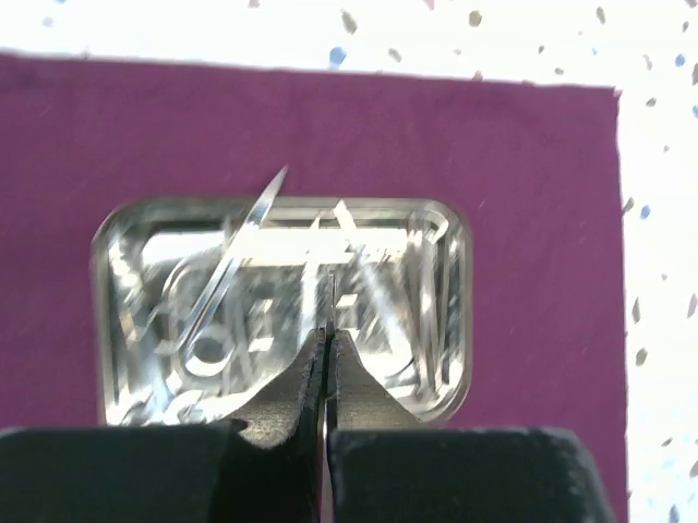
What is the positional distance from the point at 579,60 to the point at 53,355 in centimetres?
44.1

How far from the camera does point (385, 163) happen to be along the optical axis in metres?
0.302

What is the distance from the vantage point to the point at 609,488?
0.388 m

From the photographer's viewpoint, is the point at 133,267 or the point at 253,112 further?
the point at 253,112

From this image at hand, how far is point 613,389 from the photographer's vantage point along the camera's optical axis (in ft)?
1.257

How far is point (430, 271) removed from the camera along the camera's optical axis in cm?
31.2

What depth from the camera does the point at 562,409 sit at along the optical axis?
0.365 meters

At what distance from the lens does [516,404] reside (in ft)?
1.145

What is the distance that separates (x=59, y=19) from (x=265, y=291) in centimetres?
19.4

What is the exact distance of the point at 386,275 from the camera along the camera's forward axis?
30.3 centimetres

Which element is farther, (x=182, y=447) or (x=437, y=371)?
(x=437, y=371)

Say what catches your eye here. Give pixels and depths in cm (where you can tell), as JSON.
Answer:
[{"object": "thin silver instrument", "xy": [329, 294], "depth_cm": 29.1}, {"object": "ring-handled instrument", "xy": [224, 279]}]

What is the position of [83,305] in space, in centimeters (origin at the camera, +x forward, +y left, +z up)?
(24.5, 15.9, -2.4)

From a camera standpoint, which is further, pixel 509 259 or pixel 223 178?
pixel 509 259

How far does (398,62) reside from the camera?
30.3cm

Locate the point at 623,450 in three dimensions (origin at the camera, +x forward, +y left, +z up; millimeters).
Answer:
(392, -249, -173)

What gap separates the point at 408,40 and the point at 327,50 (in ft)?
0.204

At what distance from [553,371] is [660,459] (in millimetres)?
169
